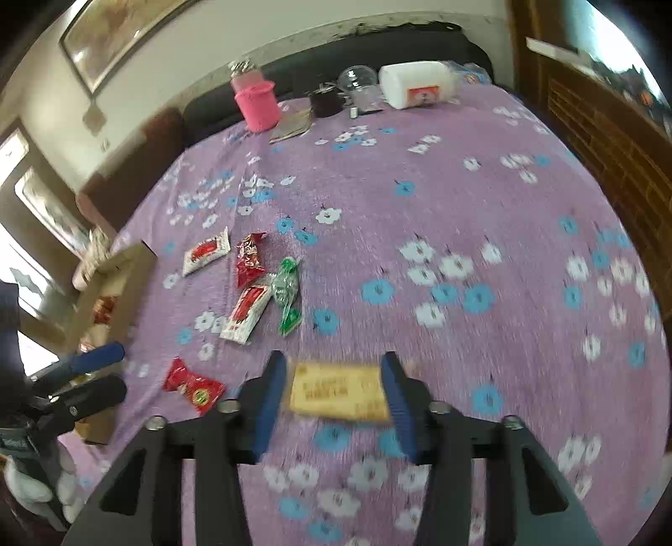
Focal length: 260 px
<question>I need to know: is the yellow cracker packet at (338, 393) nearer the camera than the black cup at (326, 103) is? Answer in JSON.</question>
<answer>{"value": true}</answer>
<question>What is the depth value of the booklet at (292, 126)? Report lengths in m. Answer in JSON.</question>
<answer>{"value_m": 0.411}</answer>
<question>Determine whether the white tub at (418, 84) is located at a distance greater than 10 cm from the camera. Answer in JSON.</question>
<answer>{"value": true}</answer>
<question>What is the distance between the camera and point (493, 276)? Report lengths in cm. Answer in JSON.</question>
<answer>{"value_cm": 17.1}</answer>
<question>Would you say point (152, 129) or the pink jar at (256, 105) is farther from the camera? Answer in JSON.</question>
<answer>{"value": "point (152, 129)"}</answer>
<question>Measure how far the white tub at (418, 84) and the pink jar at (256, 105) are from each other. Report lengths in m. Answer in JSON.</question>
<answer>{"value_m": 0.320}</answer>
